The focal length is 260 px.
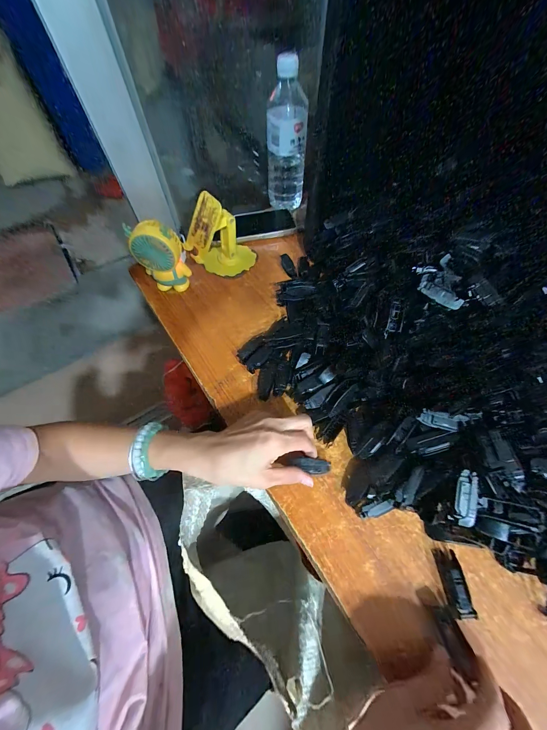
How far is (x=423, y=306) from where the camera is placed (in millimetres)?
298

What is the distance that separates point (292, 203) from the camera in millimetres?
558

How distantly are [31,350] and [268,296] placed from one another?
4.691ft

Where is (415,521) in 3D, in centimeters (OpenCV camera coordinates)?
(14.7, 16.2, 27.2)

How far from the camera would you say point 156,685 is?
273 millimetres

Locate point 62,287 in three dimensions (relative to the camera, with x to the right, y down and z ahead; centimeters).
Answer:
(-113.2, -41.5, 140.9)

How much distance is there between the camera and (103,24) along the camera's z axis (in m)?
0.29

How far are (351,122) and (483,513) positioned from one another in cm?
57.0

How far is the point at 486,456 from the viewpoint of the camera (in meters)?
0.25

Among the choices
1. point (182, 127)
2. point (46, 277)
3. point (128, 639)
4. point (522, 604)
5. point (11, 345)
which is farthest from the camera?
point (46, 277)

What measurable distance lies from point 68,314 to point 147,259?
125.7cm

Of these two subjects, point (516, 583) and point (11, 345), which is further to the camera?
point (11, 345)

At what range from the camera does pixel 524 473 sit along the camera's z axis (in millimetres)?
246

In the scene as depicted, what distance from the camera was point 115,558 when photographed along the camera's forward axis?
0.987ft

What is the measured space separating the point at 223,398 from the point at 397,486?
22.2 cm

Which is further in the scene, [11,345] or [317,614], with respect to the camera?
[11,345]

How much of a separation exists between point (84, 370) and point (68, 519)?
928 mm

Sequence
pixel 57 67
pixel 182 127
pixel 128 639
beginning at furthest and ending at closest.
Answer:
pixel 182 127, pixel 57 67, pixel 128 639

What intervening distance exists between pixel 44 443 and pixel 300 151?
590 millimetres

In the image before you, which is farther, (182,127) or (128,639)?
(182,127)

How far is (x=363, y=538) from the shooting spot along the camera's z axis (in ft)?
0.87

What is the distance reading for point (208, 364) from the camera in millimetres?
370

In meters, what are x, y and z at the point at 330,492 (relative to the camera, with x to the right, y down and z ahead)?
(0.062, 0.139, 0.285)
